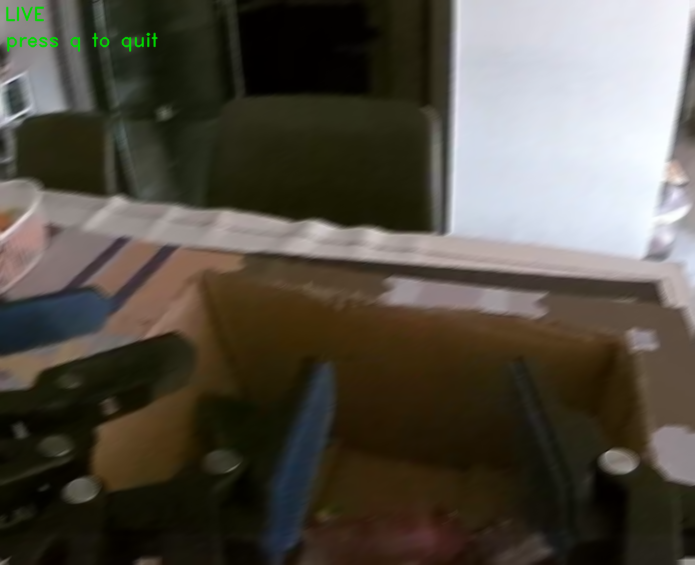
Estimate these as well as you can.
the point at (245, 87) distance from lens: 157.5 cm
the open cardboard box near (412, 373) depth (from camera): 25.8 cm
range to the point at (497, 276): 49.9 cm
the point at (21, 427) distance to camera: 9.0 cm
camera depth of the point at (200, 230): 61.9 cm
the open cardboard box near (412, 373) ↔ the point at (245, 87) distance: 154.9 cm
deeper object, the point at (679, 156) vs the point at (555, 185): the point at (679, 156)
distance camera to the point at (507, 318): 22.2 cm
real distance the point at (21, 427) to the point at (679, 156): 320.3 cm
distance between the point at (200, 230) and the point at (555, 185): 99.5 cm
